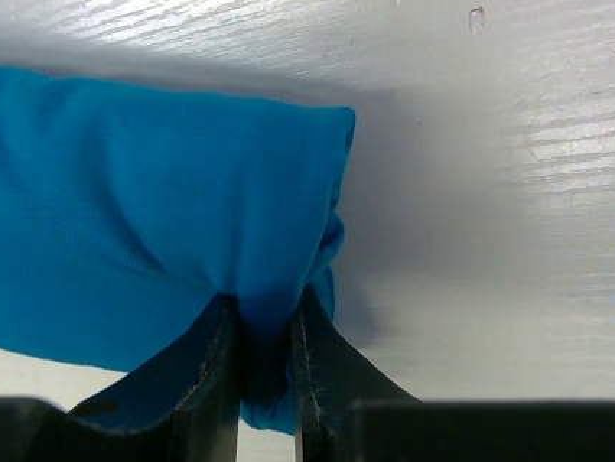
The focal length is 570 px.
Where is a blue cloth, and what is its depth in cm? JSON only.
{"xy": [20, 211], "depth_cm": 14.4}
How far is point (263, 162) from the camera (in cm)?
12.6
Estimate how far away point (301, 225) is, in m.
0.123
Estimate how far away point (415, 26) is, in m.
0.132
